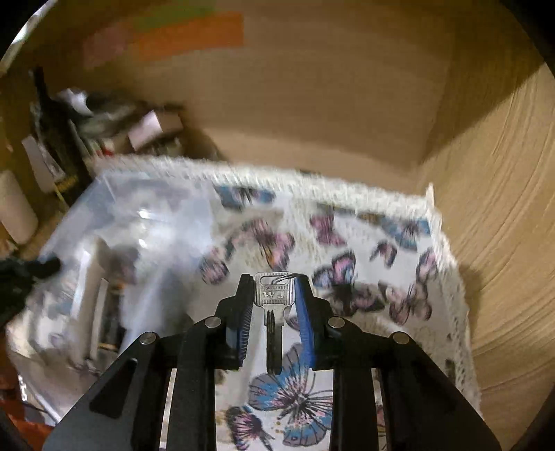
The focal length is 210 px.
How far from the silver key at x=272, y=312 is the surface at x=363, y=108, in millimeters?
301 millimeters.
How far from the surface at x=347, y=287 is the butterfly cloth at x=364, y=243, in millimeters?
65 millimeters.
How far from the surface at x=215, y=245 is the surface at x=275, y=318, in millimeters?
138 millimeters.
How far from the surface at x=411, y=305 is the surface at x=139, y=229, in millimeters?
328 millimeters.
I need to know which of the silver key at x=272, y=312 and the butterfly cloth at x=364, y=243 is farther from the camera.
The butterfly cloth.
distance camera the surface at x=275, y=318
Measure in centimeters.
10.5 centimeters.
